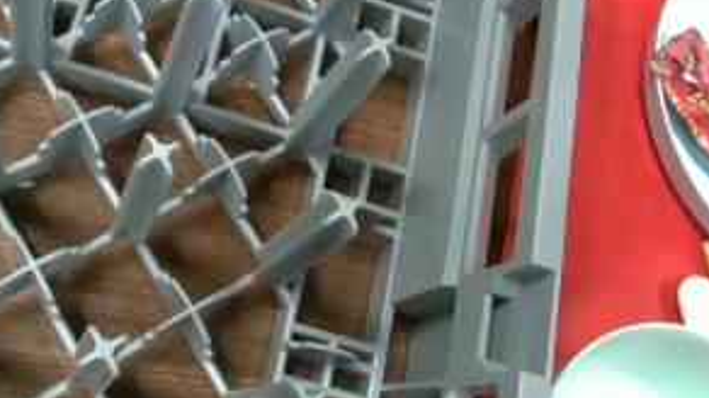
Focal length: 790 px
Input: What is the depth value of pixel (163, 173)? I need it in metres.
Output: 0.205 m
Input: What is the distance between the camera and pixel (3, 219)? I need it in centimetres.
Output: 25.5 cm
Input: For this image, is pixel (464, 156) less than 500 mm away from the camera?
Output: yes
